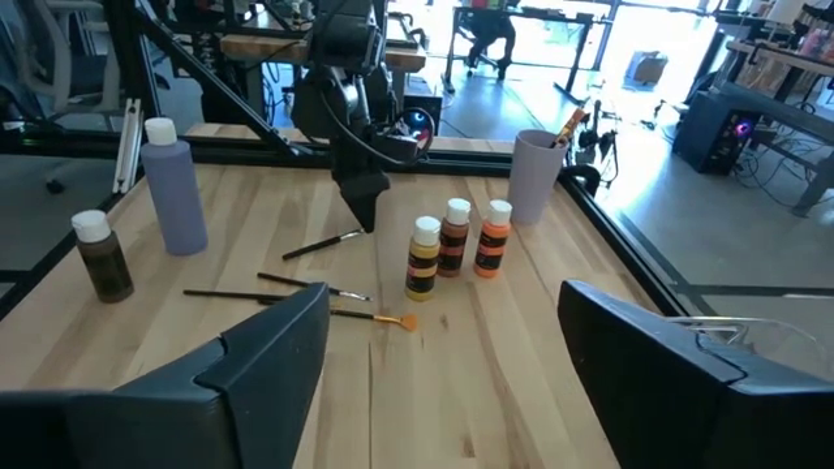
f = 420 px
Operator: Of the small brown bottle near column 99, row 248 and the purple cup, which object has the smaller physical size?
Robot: The small brown bottle.
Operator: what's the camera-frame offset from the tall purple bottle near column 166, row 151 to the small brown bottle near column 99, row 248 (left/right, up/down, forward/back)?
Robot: Left by 4.1 centimeters, down by 10.3 centimeters, back by 4.2 centimeters.
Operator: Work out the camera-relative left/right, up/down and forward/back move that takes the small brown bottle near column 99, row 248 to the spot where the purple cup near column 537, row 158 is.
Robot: Right by 48.7 centimeters, up by 12.1 centimeters, forward by 19.3 centimeters.
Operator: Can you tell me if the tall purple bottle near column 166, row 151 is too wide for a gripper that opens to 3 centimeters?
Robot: Yep.
